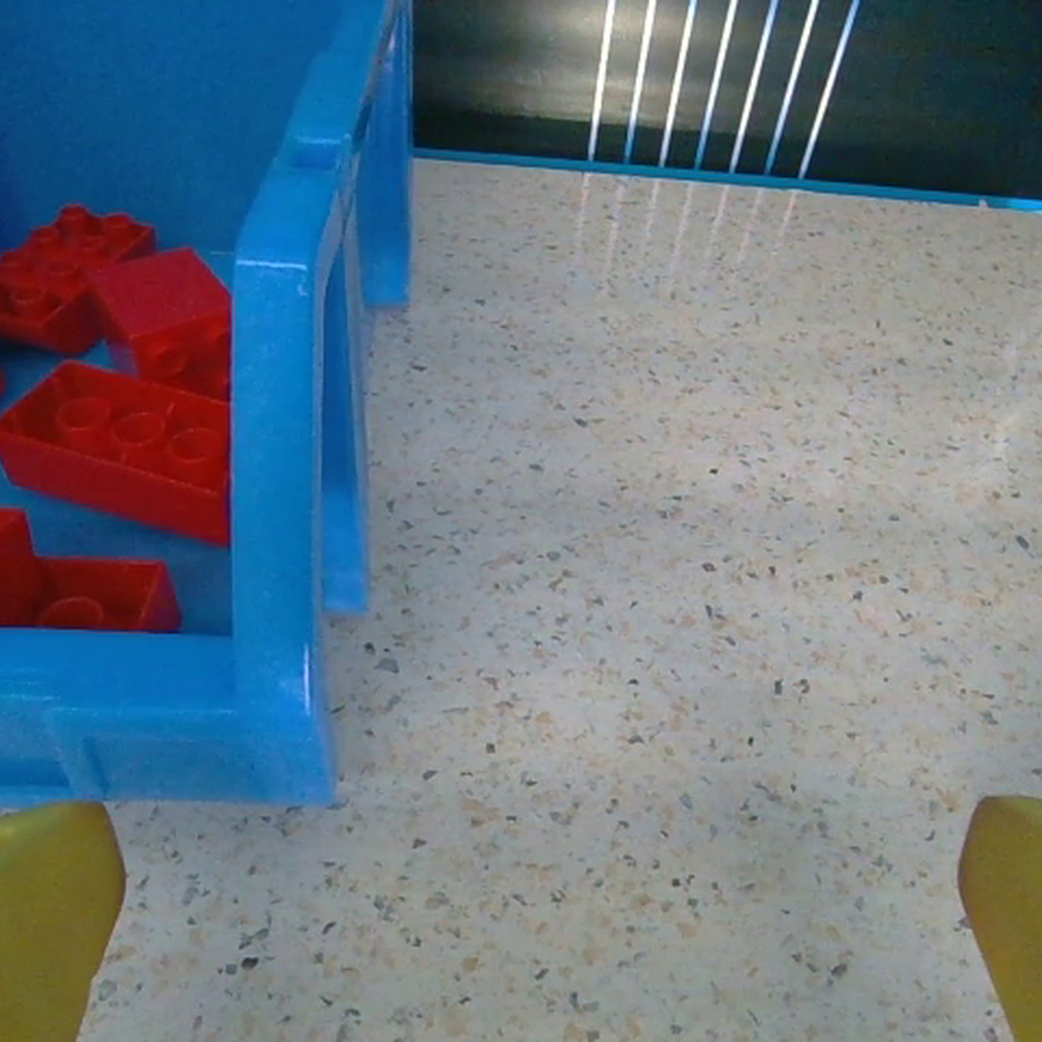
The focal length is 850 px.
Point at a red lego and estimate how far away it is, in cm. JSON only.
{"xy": [116, 443], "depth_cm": 21.1}
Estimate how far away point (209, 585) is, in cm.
20.8
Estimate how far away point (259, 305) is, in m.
0.112
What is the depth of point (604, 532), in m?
0.238
